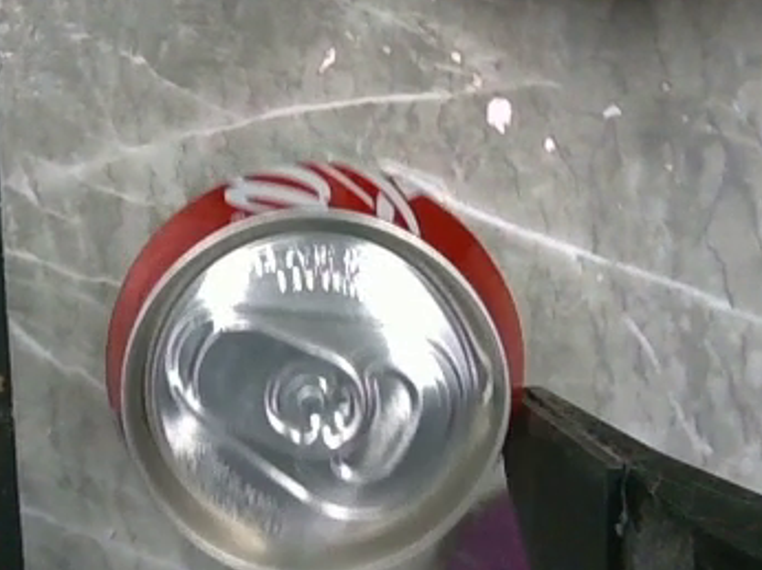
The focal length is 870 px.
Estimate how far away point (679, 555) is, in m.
0.09
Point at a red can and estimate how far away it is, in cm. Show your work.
Position in the image: (313, 355)
Opposite edges: (227, 184), (411, 552)
Size in the image = sqrt((411 - 227)^2 + (552 - 184)^2) = 411 px
Actual size ≈ 5.9 cm
Distance from the camera = focal length * actual size / size in the image = 870 * 5.9 / 411 = 12.5 cm
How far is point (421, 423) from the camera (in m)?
0.12
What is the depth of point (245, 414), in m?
0.12
